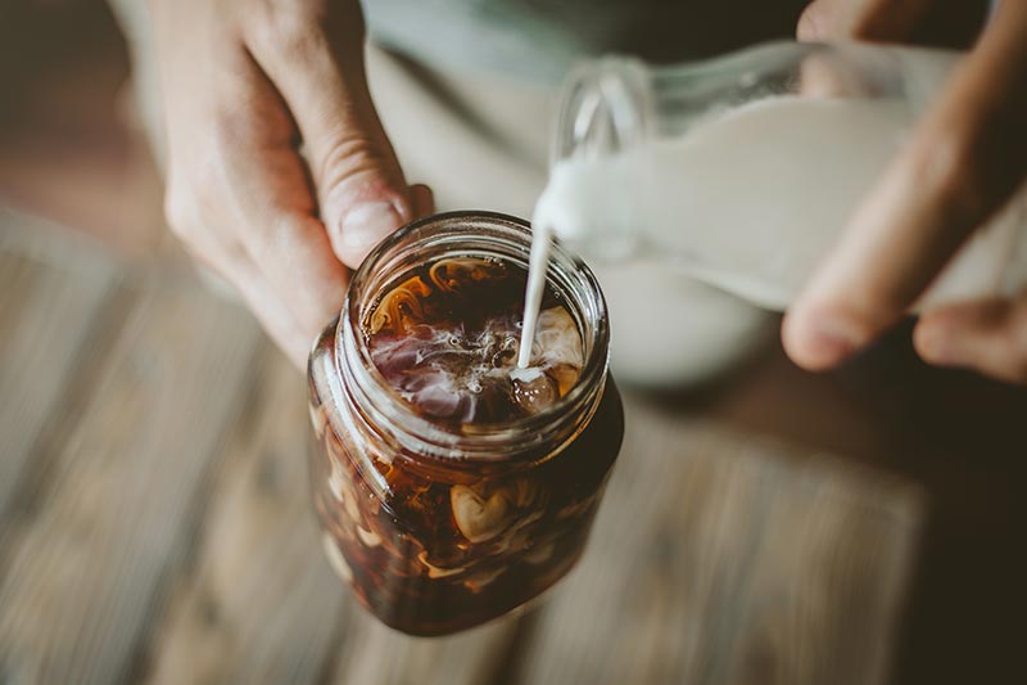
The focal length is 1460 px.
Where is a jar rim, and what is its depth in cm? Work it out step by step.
Position in the image: (478, 435)
Opposite edges: (354, 273), (593, 411)
Size in the image = sqrt((593 - 354)**2 + (411 - 273)**2) = 276 px
Real size ~ 7.0 cm
Distance from the camera = focal length * real size / size in the image = 1460 * 7.0 / 276 = 37.0 cm
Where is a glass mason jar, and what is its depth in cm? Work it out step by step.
Position in the image: (455, 478)
Opposite edges: (439, 632), (478, 212)
Size in the image = sqrt((478 - 439)**2 + (632 - 212)**2) = 422 px
Real size ~ 11.1 cm
Distance from the camera = focal length * real size / size in the image = 1460 * 11.1 / 422 = 38.4 cm
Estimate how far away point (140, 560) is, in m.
0.552
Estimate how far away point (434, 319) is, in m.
0.399
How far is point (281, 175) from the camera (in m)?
0.434
